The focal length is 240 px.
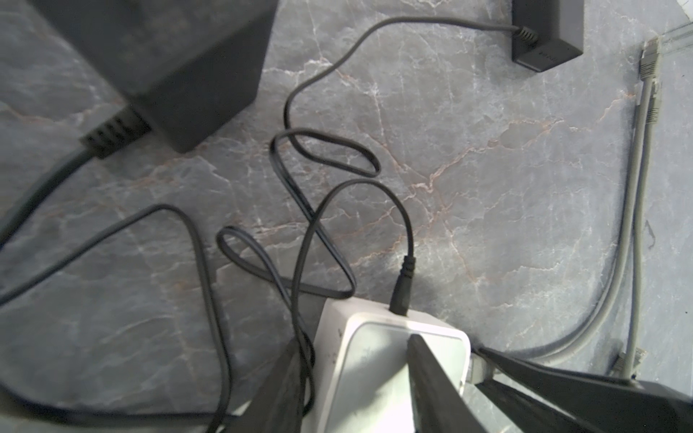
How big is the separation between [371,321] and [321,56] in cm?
10.1

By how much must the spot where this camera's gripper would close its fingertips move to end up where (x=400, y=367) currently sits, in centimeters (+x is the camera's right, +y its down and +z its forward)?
(2.0, 0.5, 0.0)

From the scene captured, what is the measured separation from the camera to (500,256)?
0.524 ft

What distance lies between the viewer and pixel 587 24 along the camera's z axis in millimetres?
209

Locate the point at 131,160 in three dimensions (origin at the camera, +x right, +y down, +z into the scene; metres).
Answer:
(-0.068, -0.015, 0.076)

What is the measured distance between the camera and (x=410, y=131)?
125 millimetres

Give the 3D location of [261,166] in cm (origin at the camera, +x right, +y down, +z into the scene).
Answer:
(-3.4, -1.6, 9.3)

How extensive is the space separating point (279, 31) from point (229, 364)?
0.12m

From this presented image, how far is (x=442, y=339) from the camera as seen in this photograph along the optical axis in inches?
4.20

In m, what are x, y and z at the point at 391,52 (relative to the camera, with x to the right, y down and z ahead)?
(0.020, -0.073, 0.119)

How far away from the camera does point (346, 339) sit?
0.09 metres

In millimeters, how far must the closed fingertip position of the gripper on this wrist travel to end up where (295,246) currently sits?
44

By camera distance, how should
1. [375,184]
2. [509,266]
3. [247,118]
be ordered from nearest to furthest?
[247,118] → [375,184] → [509,266]

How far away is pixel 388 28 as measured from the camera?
0.12 m

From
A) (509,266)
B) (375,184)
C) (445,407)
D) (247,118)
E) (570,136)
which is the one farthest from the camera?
(570,136)

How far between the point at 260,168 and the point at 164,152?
0.03 meters

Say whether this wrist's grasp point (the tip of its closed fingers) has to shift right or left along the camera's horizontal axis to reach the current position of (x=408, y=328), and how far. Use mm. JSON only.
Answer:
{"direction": "right", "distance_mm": 24}

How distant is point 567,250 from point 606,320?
106 millimetres

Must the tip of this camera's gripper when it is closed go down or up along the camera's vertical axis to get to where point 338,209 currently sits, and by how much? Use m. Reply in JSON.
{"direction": "up", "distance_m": 0.052}

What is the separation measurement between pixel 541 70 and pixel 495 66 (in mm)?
46

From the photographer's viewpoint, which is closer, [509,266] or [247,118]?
[247,118]

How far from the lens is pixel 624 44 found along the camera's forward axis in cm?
24.6

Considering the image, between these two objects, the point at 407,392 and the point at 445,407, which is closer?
the point at 445,407

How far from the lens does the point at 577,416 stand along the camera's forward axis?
0.335 ft

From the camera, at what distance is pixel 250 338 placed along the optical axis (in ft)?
0.30

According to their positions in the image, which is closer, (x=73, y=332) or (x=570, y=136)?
(x=73, y=332)

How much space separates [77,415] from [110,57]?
0.309 feet
